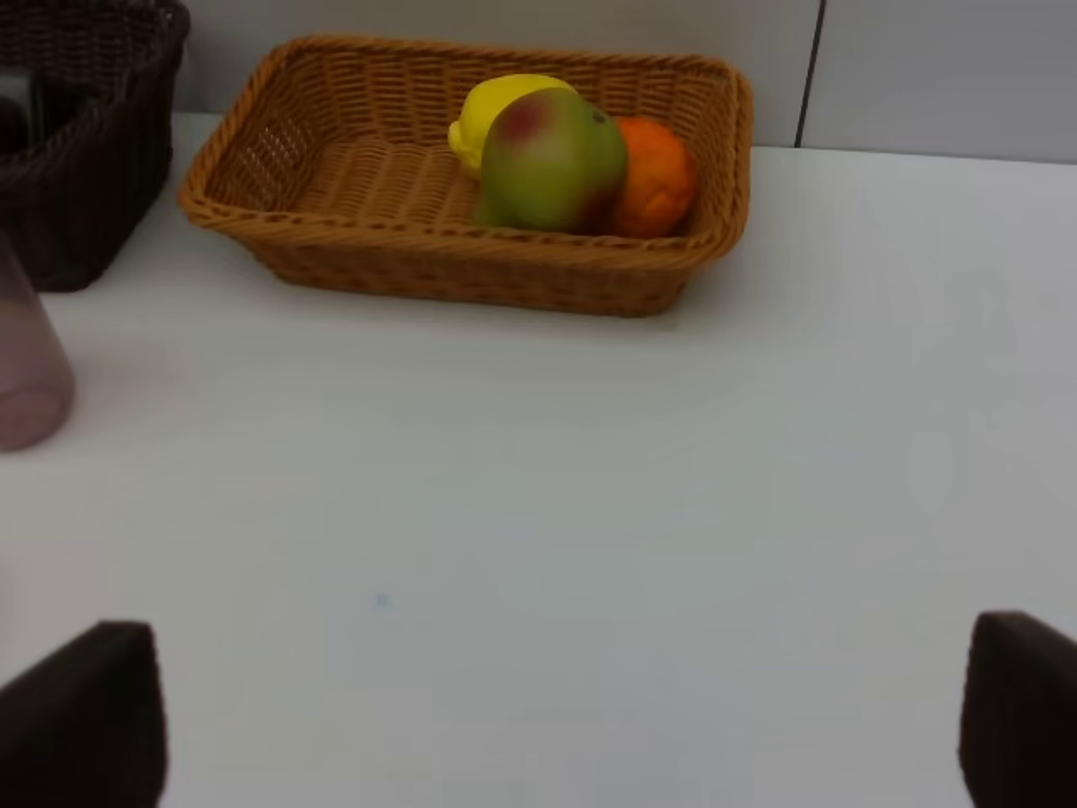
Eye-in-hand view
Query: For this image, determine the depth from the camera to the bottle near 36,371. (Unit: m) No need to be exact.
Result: 0.50 metres
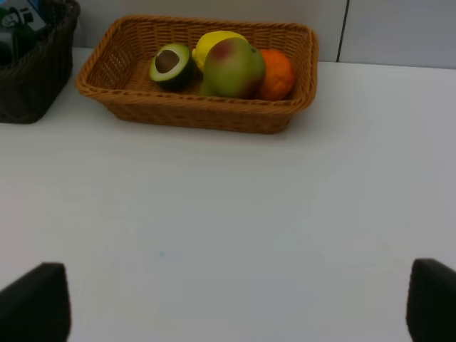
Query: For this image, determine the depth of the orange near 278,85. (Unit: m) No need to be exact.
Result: 0.56 metres
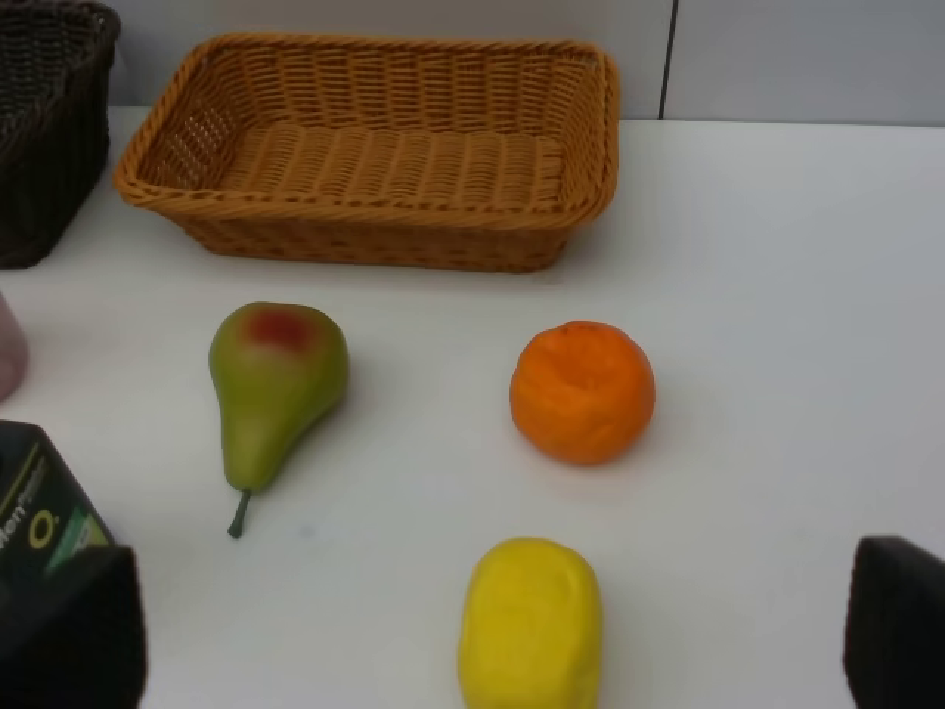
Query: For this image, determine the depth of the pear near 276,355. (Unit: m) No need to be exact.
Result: 0.45 metres
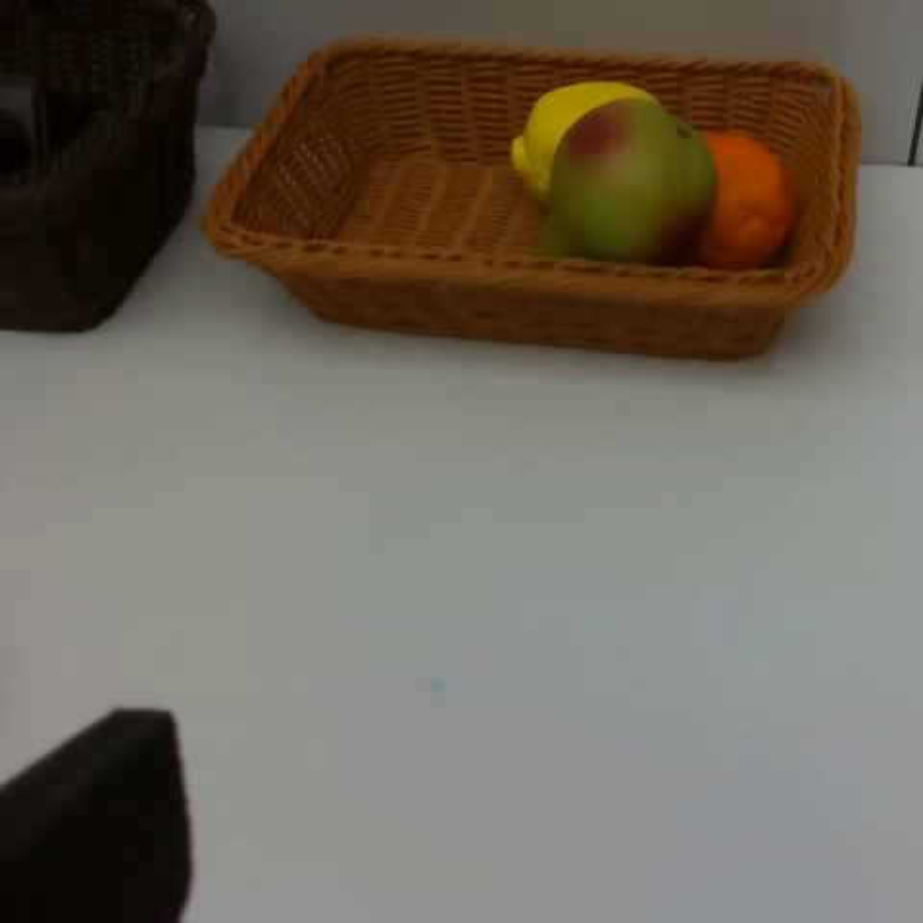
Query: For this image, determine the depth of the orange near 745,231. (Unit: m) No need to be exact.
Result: 0.56 metres
